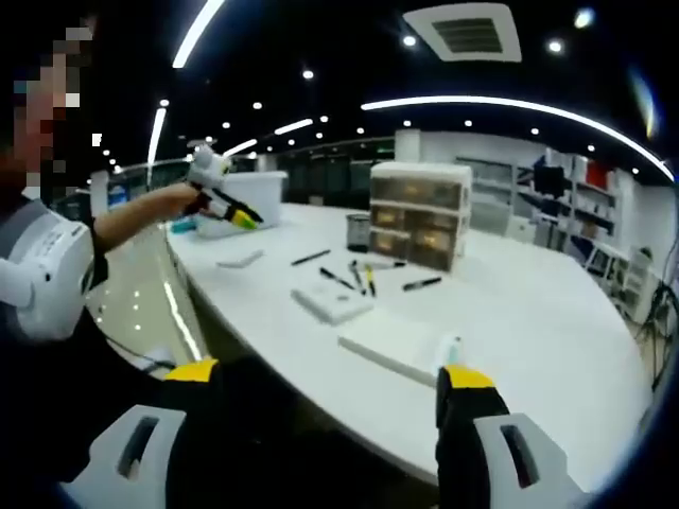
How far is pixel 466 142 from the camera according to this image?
160.24 inches

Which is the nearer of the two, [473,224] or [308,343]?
[308,343]

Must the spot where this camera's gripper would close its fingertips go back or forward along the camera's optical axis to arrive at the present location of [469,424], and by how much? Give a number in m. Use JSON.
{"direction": "back", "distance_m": 0.075}

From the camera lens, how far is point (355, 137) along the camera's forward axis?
5082 mm

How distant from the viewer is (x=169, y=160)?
4255 millimetres

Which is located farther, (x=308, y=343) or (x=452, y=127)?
(x=452, y=127)

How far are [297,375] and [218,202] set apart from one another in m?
0.32

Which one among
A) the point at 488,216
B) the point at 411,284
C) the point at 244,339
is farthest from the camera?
the point at 488,216

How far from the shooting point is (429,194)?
1.436 feet

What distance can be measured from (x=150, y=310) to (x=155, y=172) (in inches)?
187.47

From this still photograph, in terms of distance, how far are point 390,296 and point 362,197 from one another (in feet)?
16.89

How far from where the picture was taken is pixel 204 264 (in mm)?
524

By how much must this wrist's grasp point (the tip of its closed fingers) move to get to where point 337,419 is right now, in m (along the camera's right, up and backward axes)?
(-0.007, -0.083, -0.036)

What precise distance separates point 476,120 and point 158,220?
18.493 ft

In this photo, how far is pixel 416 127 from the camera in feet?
15.05

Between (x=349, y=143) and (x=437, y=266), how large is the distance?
216.95 inches

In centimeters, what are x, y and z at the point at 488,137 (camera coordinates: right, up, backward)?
(355.2, 287.6, -364.4)

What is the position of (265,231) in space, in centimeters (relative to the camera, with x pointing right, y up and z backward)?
(-27.7, 12.7, -88.7)

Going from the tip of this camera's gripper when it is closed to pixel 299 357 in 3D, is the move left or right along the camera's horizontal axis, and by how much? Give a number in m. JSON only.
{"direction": "left", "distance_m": 0.050}

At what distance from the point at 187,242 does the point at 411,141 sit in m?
5.52

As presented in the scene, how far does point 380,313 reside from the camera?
1.000ft

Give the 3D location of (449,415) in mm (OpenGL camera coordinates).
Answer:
(44, -58, -63)

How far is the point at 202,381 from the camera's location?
7.4cm

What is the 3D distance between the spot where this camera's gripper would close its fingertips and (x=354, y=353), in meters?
0.13

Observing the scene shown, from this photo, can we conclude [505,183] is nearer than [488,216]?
No

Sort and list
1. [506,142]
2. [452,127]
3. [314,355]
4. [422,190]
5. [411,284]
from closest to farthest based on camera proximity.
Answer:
[314,355] < [411,284] < [422,190] < [506,142] < [452,127]

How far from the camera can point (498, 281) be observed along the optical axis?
42.3cm
